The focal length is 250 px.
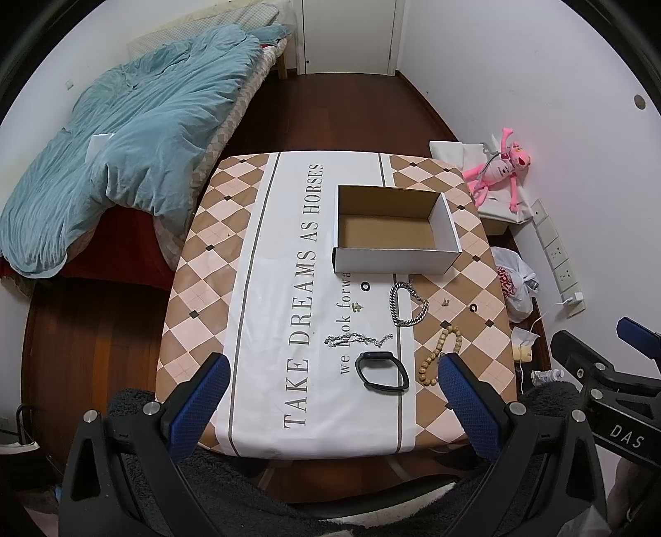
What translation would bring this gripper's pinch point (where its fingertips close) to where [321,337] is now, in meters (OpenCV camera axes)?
(-0.013, 0.043, 0.210)

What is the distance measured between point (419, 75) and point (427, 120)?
48.3cm

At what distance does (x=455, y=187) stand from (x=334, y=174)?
26.2 centimetres

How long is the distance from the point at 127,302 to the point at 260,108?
1518 millimetres

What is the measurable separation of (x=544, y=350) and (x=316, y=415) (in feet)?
2.93

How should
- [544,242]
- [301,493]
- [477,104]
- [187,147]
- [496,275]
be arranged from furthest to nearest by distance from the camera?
[477,104] > [544,242] > [301,493] > [187,147] > [496,275]

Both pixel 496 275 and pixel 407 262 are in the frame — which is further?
pixel 496 275

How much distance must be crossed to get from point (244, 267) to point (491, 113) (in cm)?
122.6

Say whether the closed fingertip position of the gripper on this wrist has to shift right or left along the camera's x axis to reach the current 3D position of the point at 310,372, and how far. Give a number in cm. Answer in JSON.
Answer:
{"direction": "left", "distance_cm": 2.7}

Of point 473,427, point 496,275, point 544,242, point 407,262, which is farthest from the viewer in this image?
point 544,242

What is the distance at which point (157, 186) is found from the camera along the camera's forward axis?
376mm

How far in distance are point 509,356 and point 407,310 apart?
19.4 cm

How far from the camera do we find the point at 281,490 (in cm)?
56.1

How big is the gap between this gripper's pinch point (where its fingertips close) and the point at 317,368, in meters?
0.21

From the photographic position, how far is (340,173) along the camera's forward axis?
483 mm

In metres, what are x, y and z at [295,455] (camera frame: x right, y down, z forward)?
(-0.047, 0.233, 0.276)

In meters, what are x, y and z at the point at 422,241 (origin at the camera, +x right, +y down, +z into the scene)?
(0.156, -0.067, 0.409)

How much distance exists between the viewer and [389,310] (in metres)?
0.36

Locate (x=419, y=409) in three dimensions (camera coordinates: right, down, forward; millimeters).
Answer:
(118, 174, 294)

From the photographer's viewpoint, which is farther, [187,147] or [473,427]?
[187,147]

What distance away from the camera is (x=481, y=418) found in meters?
0.07

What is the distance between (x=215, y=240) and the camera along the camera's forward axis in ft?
1.34

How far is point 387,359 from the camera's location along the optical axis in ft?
1.07

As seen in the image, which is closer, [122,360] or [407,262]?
[407,262]

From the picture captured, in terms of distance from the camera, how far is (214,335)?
33.6 cm

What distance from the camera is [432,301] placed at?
0.36m

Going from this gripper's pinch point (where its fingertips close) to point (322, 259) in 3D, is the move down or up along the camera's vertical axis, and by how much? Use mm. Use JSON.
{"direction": "up", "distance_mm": 67}
